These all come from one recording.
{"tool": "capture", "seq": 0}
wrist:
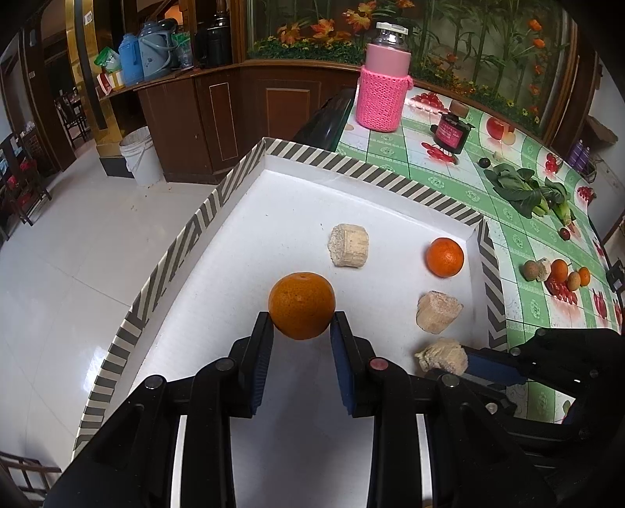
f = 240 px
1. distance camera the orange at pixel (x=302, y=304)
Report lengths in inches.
4.2 inches
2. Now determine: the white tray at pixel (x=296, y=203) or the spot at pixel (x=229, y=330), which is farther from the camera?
the white tray at pixel (x=296, y=203)
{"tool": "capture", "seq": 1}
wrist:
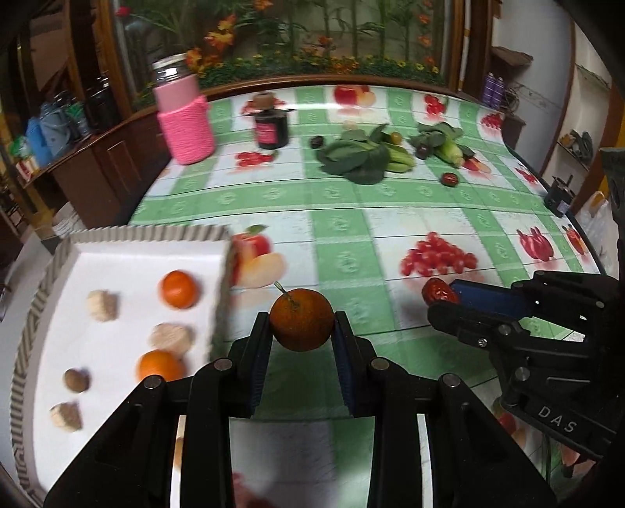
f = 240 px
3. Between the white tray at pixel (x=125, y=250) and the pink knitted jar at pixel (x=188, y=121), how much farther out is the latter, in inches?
3.3 inches
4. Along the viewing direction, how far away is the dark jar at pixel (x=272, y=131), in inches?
13.1 inches
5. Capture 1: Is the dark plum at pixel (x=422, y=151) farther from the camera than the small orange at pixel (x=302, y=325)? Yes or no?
yes
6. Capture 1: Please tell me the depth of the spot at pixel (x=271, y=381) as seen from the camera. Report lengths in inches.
5.9 inches
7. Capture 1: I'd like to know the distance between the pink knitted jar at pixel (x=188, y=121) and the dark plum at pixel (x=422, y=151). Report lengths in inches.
14.4 inches
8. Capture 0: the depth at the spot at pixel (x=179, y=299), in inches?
5.5 inches
